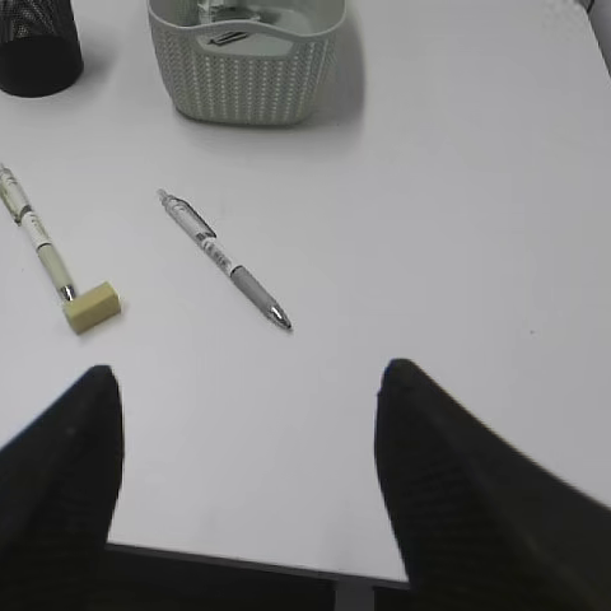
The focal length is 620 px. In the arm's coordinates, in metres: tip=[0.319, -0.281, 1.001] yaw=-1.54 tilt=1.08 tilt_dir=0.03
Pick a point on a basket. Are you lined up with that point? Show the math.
Basket: pixel (245, 57)
Spot straight below the gripper: below the picture
Gap right in the picture ≈ 0.001 m
Gap up in the picture ≈ 0.336 m
Picture right, in the arm's axes = (cos(yaw), sin(yaw)) = (cos(-1.54), sin(-1.54)) = (0.031, -1.000)
Picture up, in the arm's axes = (-sin(yaw), cos(yaw)) = (1.000, 0.031)
Move = gap right × picture right + gap up × picture up = 0.001 × (0.031, -1.000) + 0.336 × (1.000, 0.031) = (0.336, 0.009) m
Target = tip + move = (0.319, -0.281) + (0.336, 0.009) = (0.655, -0.272) m
Length of the move = √(0.336² + 0.009²) = 0.336 m
Lined up (within 0.02 m)? 0.336 ≥ 0.02, so no
